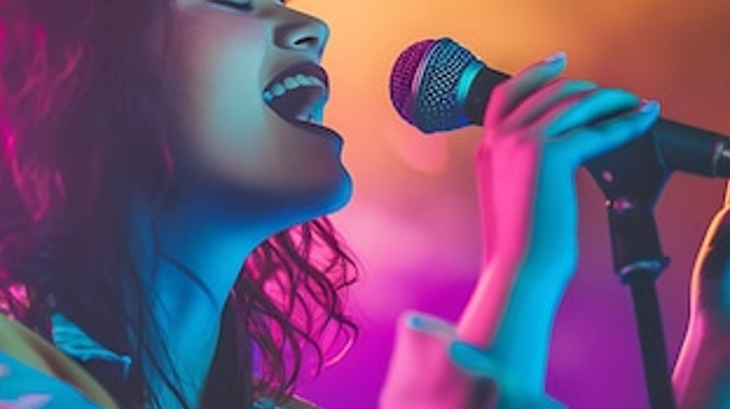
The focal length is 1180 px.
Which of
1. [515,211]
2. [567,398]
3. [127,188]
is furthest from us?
[567,398]

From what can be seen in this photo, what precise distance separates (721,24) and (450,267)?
3.72 ft

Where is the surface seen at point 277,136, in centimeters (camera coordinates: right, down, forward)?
(-10, -8, 139)

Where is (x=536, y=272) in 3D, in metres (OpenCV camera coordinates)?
(0.13, 0.05, 0.92)

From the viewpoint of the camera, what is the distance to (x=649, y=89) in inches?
135

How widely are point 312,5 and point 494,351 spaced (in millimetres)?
2443

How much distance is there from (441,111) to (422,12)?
2.07m

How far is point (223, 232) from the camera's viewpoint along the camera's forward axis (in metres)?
1.41

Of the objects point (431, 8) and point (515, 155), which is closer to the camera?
point (515, 155)

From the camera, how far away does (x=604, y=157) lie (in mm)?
1062

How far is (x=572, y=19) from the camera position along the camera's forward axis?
3.37 metres

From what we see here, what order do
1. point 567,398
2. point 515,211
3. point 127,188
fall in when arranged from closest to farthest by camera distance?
point 515,211 < point 127,188 < point 567,398

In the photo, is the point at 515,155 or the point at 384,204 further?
the point at 384,204

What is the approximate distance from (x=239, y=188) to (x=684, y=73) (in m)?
2.39

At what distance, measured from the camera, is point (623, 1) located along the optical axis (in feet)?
11.3

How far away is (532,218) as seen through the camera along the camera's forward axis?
947 mm

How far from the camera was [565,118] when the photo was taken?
991 mm

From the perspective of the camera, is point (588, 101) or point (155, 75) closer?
point (588, 101)

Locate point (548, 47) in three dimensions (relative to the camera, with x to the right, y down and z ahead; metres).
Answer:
(0.52, -0.44, 3.33)

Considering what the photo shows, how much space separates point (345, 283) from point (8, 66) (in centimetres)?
67

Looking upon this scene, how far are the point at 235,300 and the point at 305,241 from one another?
26cm

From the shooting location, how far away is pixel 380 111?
3.21 m

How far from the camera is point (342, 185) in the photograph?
139 centimetres
